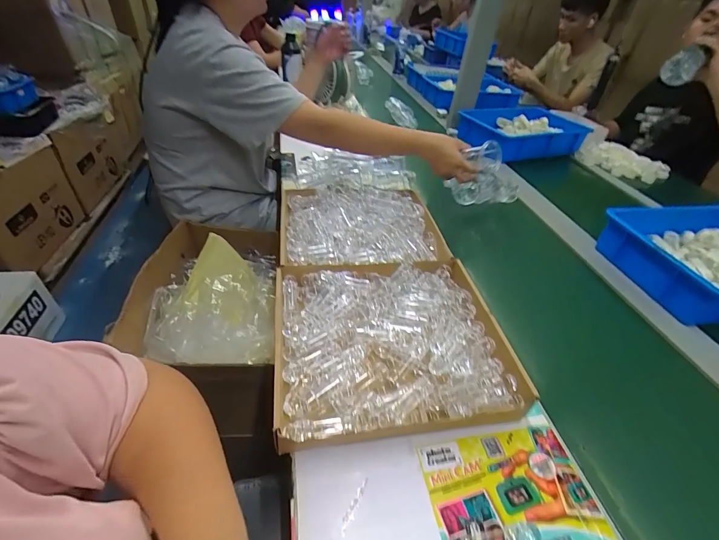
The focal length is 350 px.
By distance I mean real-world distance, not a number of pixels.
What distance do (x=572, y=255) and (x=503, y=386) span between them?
0.429m

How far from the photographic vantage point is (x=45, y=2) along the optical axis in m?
1.681

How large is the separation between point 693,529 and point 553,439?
0.464 metres

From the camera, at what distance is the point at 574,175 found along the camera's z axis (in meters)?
1.206

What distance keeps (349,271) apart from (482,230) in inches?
17.91

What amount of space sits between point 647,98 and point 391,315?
1775mm

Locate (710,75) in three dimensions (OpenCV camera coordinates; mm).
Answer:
(1168, -648, 1158)

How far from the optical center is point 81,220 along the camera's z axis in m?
1.741

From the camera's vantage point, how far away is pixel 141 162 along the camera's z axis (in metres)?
2.185

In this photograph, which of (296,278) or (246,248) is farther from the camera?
(246,248)

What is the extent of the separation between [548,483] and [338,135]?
2.346 ft

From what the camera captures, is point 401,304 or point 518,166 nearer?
point 401,304

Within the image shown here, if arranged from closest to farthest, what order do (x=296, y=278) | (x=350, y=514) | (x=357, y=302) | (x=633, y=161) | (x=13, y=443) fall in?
(x=13, y=443) → (x=350, y=514) → (x=357, y=302) → (x=296, y=278) → (x=633, y=161)

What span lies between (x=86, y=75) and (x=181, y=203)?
6.521 feet

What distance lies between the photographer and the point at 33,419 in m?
0.203

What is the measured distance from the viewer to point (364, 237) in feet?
2.169

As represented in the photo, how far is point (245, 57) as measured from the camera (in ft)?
2.338

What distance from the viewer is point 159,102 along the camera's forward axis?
0.819 meters

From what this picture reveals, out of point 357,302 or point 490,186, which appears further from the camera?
point 490,186

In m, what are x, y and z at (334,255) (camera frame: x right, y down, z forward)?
(-0.042, -0.024, 0.598)

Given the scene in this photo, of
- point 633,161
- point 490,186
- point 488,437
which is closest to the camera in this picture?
point 488,437

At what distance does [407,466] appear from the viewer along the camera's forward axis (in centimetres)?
39.3

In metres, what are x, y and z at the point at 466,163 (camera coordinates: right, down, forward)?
(0.244, -0.244, 0.793)
